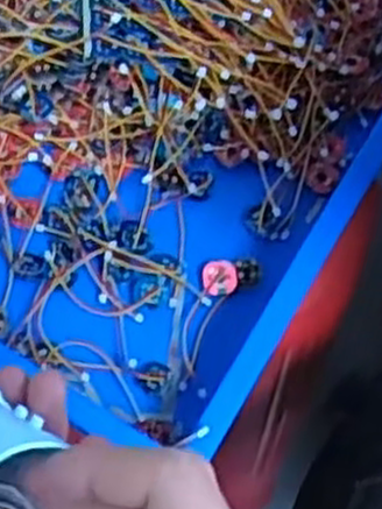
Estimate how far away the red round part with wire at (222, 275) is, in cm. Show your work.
Edges: (201, 278), (238, 278)
True size ~ 2.2 cm
Apparent size = 238 - 201 = 37 px
Focal length ~ 920 px
Depth = focal length * true size / apparent size = 920 * 2.2 / 37 = 54.7 cm
